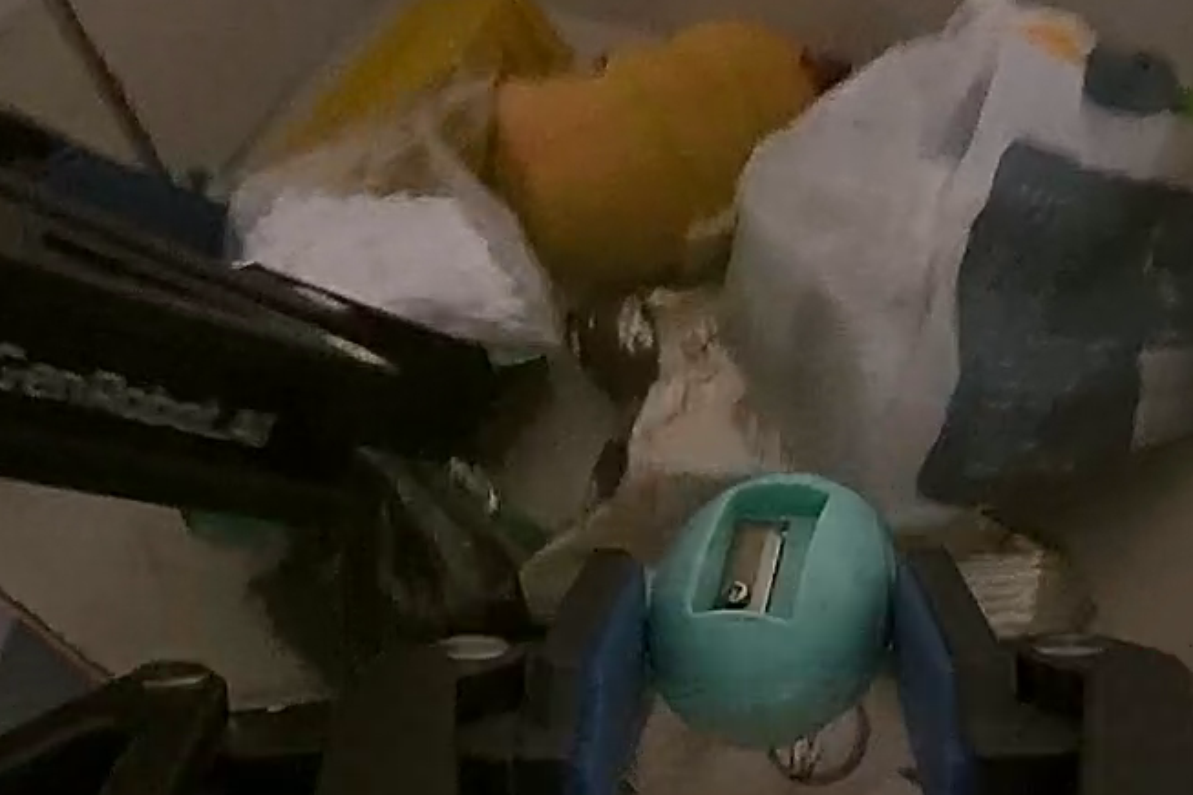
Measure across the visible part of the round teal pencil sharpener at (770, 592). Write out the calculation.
Actual size: about 2.7 cm
Opposite edges: (759, 751), (779, 474)
Size in pixels = sqrt((779 - 759)^2 + (751 - 474)^2) = 278 px
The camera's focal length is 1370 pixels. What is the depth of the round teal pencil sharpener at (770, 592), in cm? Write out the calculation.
Depth = focal length * actual size / size in pixels = 1370 * 2.7 / 278 = 13.3 cm
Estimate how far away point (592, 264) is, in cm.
28.2
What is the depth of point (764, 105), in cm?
28.8
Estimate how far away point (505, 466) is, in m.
0.268
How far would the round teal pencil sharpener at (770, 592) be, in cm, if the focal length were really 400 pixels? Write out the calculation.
Depth = focal length * actual size / size in pixels = 400 * 2.7 / 278 = 3.9 cm
